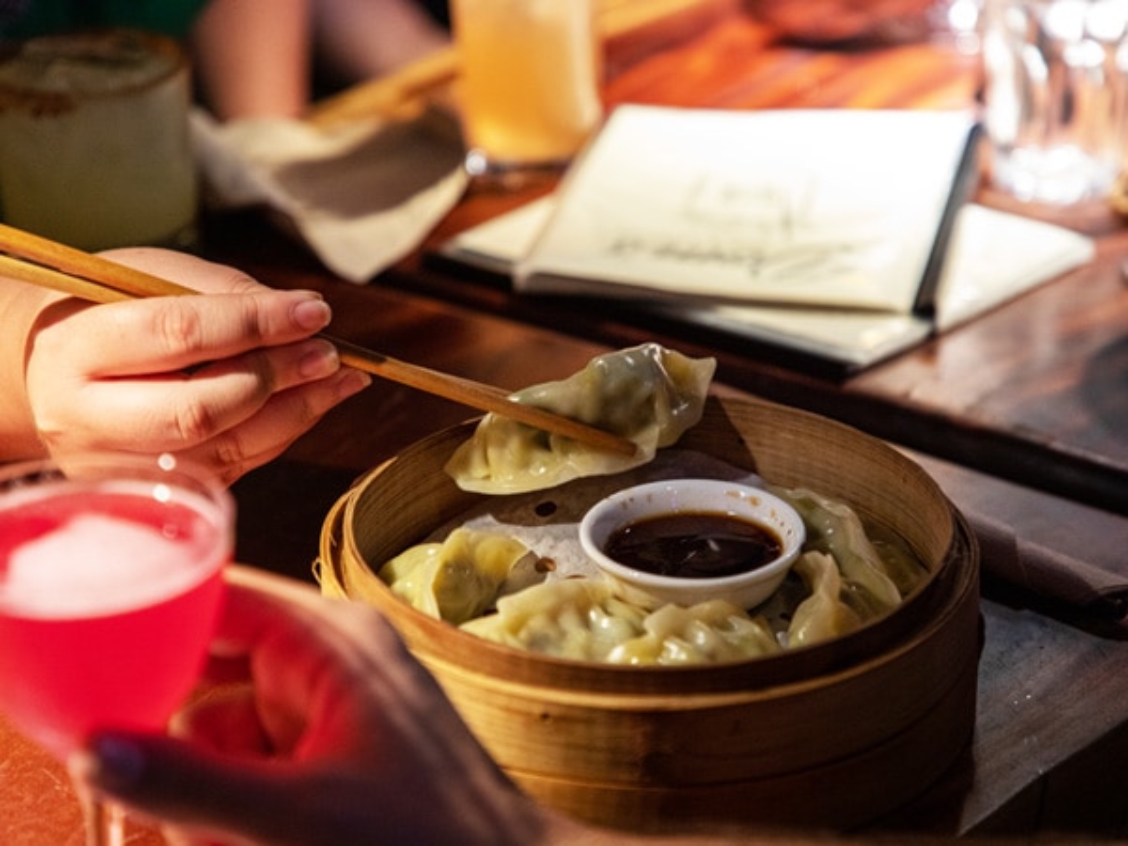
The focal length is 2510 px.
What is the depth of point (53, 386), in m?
0.798
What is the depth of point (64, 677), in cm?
58.7
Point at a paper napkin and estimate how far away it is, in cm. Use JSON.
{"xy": [339, 181], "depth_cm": 124.1}
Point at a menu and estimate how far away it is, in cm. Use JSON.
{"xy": [779, 230], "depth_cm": 111.9}
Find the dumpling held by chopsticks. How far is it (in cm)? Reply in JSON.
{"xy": [596, 401], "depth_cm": 79.8}
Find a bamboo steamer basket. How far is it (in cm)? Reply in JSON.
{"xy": [707, 713], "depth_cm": 66.0}
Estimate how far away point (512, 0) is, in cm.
125.2
